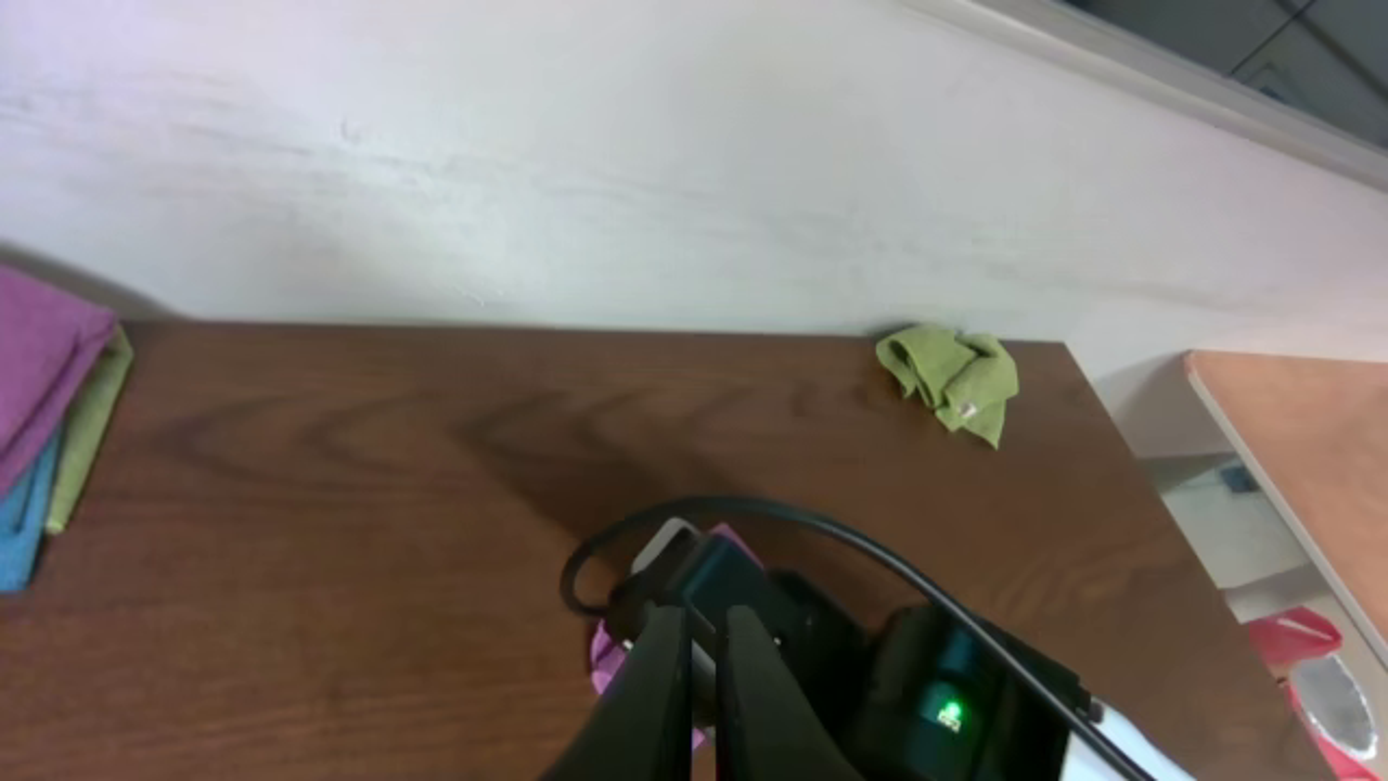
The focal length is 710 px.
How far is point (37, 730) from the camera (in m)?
0.37
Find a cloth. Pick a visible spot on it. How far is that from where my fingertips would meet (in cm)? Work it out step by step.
Where the fingertips would meet: pixel (693, 641), depth ≈ 9.5 cm
Cloth: pixel (950, 367), depth ≈ 81.5 cm
Ahead = object depth - fingertip depth = 81.5 - 9.5 = 72.0 cm
Right of the fingertips ≈ 29.1 cm
Down from the fingertips ≈ -6.1 cm
Distance = √(ahead² + right² + down²) = √(72.0² + 29.1² + (-6.1)²) = 77.9 cm
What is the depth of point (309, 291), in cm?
55.9
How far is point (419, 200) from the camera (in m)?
0.52
